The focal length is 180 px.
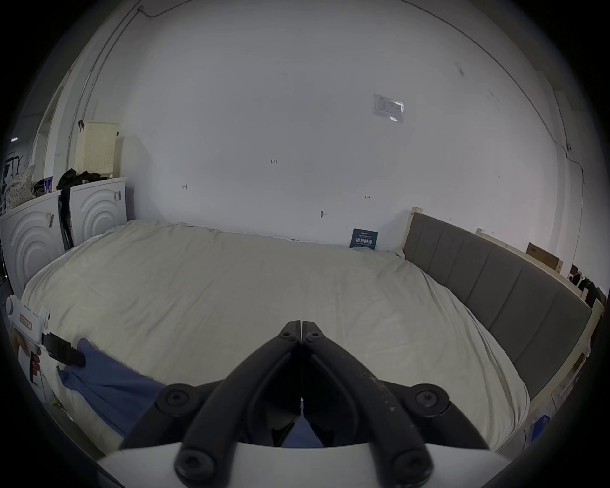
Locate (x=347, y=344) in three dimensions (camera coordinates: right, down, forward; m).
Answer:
(0.104, 0.245, 0.393)

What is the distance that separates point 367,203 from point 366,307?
75.6 cm

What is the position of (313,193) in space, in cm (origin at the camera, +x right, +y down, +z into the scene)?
(4.8, -31.8, 107.9)

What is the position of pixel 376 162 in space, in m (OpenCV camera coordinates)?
(0.453, -0.521, 1.007)

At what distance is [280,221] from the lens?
113.7 centimetres

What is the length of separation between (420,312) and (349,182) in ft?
2.73

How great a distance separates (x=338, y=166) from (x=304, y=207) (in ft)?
1.10

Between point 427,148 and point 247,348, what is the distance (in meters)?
1.46

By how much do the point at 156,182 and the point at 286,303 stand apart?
4.549ft

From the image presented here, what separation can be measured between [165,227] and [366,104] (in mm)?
1508

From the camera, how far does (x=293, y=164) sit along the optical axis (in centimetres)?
102.3

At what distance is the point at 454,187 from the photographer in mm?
1027

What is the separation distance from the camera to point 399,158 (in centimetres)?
98.9

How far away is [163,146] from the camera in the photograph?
0.95 metres

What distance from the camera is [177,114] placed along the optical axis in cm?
87.1

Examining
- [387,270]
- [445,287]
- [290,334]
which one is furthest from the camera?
[387,270]

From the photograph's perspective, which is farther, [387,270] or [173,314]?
[387,270]

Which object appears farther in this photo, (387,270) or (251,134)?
(251,134)

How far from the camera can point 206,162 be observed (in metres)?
1.01

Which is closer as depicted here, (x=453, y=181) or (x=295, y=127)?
(x=295, y=127)

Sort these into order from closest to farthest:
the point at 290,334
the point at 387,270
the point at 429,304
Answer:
the point at 290,334 → the point at 429,304 → the point at 387,270

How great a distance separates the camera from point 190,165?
39.71 inches

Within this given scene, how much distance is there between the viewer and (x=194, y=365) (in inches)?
10.49
